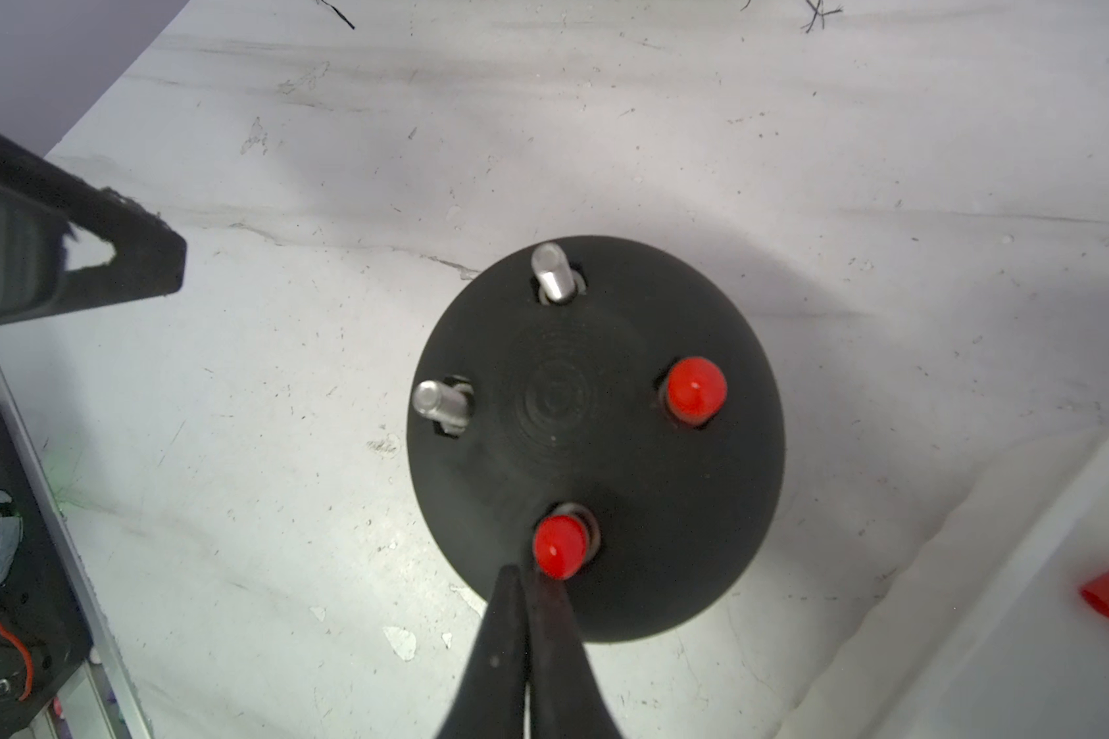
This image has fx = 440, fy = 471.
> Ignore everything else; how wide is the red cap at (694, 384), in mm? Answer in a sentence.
That'd be about 12 mm.
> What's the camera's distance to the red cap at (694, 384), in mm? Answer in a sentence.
The red cap at (694, 384) sits about 85 mm away.
